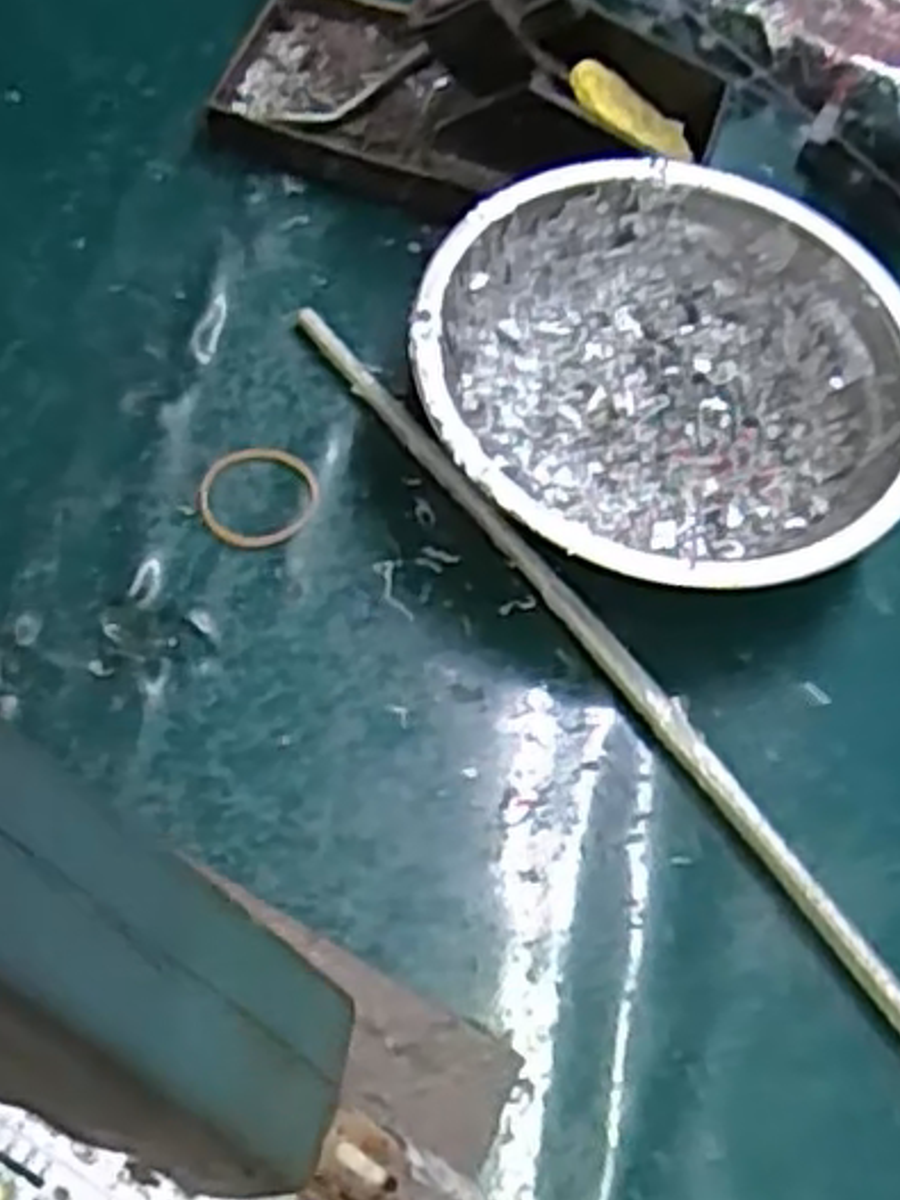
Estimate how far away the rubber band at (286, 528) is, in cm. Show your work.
Opposite edges: (194, 499), (320, 499)
True span ≈ 3.3 cm
Span in the image = 320 − 194 = 126 px
Focal length ≈ 1320 px
Distance from the camera = focal length × true span / span in the image = 1320 × 3.3 / 126 = 34.6 cm
